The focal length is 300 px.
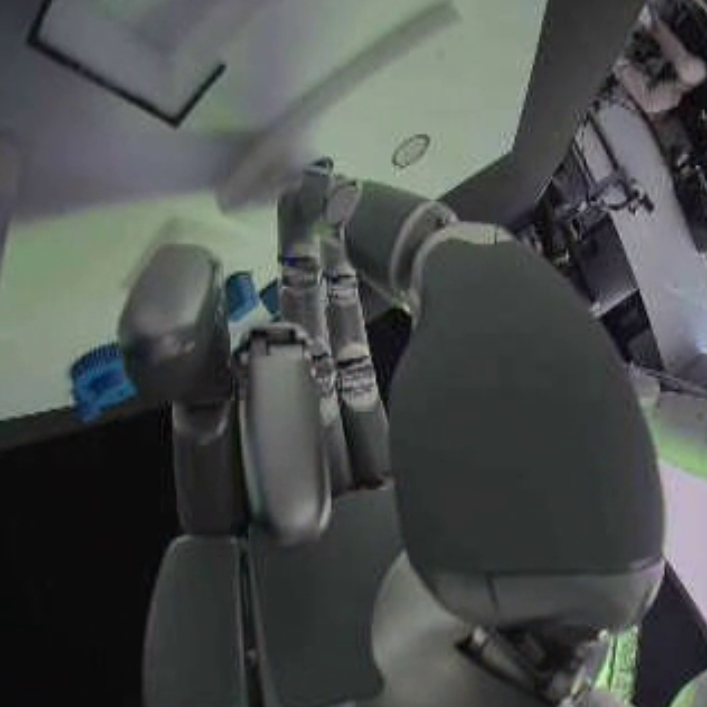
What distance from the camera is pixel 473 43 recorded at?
0.09m

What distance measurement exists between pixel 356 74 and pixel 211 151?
0.181 feet

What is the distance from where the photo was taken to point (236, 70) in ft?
0.22

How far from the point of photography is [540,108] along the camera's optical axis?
0.16 m

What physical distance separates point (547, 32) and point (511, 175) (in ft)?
0.64

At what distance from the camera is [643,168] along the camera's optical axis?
161.4cm

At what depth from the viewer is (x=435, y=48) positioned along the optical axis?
8.6 cm

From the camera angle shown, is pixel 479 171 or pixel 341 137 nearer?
pixel 341 137

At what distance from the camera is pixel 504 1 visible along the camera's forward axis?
7.2cm

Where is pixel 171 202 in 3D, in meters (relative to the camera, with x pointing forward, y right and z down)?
(0.101, -0.073, -0.044)

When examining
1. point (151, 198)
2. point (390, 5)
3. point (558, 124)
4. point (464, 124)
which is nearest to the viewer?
point (390, 5)

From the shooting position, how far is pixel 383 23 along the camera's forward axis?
0.07 m

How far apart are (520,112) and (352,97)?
144 millimetres

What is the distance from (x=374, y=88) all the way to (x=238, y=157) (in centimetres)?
5.5

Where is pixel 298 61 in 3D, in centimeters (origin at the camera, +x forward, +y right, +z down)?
(7.5, -2.0, -7.1)

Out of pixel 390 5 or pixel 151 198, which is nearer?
pixel 390 5

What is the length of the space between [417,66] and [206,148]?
8.1cm

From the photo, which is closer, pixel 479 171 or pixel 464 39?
pixel 464 39

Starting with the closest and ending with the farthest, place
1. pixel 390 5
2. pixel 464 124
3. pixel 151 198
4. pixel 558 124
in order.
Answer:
1. pixel 390 5
2. pixel 151 198
3. pixel 464 124
4. pixel 558 124

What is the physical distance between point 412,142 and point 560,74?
0.12m

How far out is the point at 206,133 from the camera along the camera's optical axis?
0.08m

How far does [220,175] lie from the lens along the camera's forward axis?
0.10 metres

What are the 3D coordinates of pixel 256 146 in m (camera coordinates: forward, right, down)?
(0.099, -0.038, -0.060)
